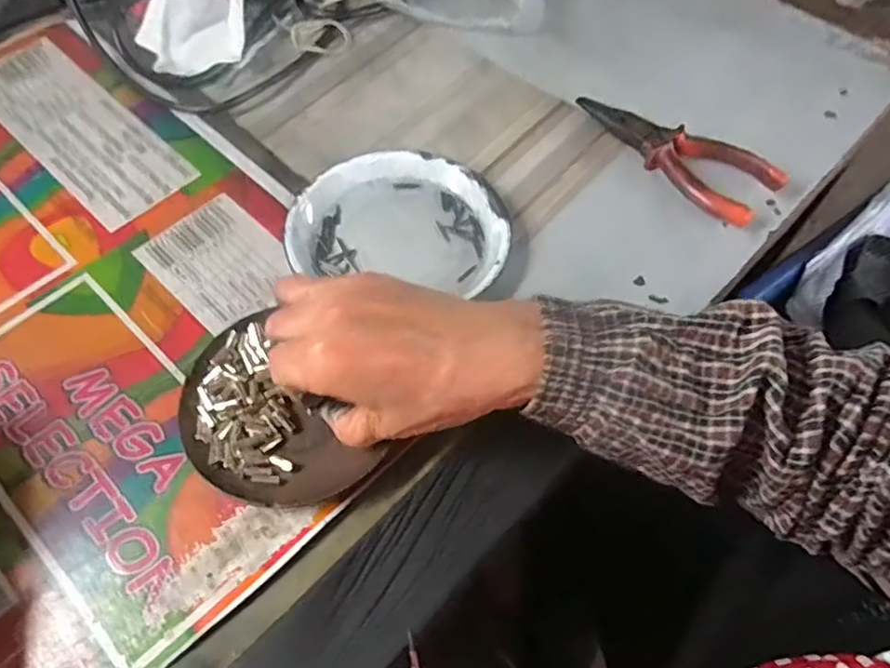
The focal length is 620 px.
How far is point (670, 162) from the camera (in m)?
0.40
